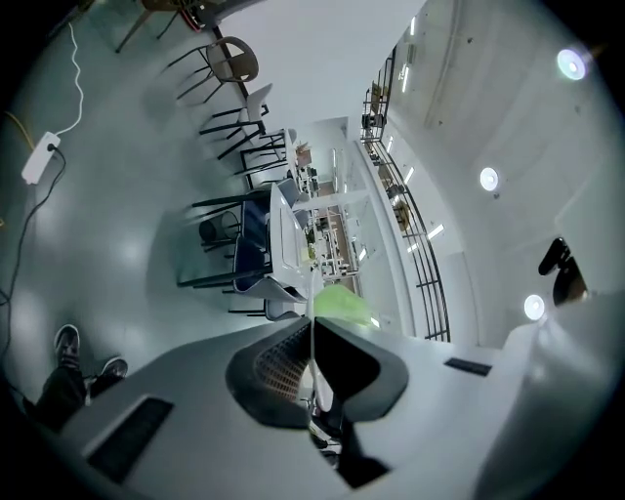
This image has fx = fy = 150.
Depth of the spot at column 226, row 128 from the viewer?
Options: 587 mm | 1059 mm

1059 mm

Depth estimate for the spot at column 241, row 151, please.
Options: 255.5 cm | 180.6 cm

180.6 cm

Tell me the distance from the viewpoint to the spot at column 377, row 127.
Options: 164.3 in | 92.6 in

164.3 in

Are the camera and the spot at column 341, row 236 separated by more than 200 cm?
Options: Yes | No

Yes

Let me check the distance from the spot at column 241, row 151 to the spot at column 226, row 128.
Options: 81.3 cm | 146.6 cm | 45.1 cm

81.3 cm

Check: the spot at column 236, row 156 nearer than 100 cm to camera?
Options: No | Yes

No

